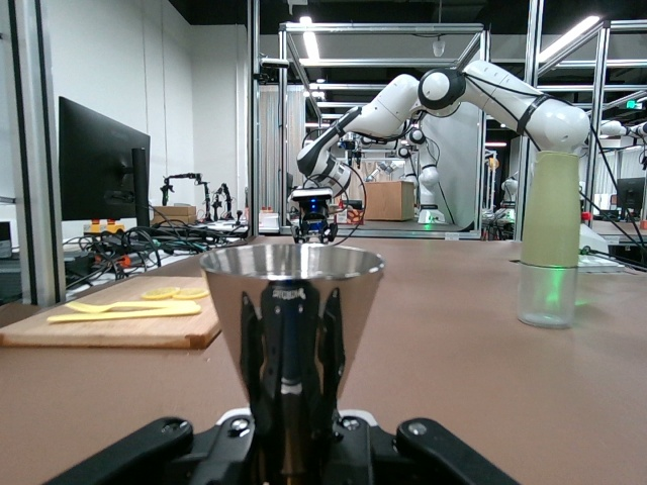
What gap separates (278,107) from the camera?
237.5cm

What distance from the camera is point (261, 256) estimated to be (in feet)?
0.360

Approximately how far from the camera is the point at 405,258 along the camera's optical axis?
117.3 centimetres

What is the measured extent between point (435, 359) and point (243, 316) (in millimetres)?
371

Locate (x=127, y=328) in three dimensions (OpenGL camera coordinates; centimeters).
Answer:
(-23.0, -9.5, -45.0)

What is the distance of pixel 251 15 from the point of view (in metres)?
1.661

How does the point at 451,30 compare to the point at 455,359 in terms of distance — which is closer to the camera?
the point at 455,359

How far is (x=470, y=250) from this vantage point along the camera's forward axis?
1.387m

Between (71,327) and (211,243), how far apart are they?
1.071 meters

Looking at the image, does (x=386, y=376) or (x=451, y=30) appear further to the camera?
(x=451, y=30)

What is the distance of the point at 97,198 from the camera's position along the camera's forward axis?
1.146 metres

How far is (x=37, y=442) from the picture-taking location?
0.268m

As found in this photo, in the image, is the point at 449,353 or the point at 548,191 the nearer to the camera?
the point at 449,353

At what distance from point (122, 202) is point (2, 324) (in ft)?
2.896

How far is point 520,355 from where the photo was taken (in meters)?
0.426

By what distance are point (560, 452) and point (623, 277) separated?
79.6 centimetres

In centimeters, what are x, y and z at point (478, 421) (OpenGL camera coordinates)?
(11.6, -13.4, -29.7)

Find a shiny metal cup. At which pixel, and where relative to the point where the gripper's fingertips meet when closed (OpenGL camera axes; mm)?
(291, 293), offset (3, 53, 84)
